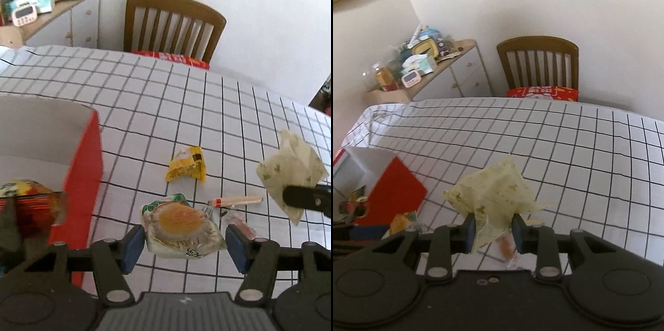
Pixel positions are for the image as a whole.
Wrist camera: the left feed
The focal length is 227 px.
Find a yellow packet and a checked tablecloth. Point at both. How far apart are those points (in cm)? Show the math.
Yellow packet: pixel (187, 167), depth ≈ 28.8 cm
Checked tablecloth: pixel (218, 109), depth ≈ 41.0 cm
Gap in the image plane ≈ 12.7 cm
Depth gap = 41.0 − 28.8 = 12.2 cm
Total distance = √(gap in the image plane² + depth gap²) = √(12.7² + 12.2²) = 17.6 cm
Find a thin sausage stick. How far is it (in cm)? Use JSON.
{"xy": [236, 201], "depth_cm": 30.4}
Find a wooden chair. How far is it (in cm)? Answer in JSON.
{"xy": [172, 24], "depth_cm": 88.1}
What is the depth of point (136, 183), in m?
0.293
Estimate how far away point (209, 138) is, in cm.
36.6
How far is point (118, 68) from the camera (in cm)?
41.5
